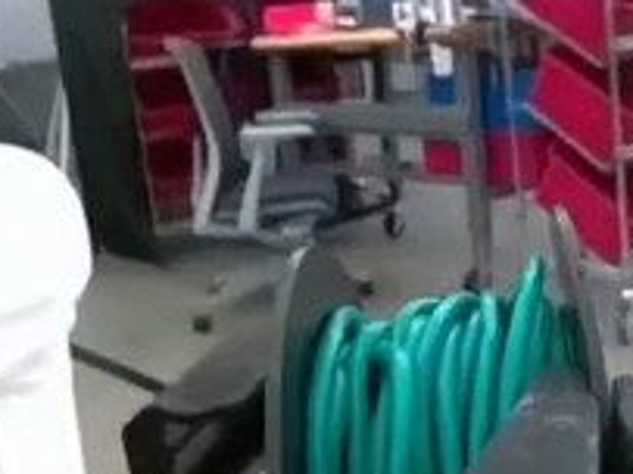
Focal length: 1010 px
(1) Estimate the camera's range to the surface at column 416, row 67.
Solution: 388 cm
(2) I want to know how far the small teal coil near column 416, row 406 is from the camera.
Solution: 11 cm
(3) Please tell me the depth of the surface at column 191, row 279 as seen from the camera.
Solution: 442 cm
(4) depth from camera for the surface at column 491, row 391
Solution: 11 cm
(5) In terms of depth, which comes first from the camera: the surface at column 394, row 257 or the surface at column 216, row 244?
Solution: The surface at column 394, row 257
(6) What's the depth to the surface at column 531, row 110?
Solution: 329 cm
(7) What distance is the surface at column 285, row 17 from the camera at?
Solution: 432 cm
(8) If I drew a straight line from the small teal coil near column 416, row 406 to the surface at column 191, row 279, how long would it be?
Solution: 435 cm
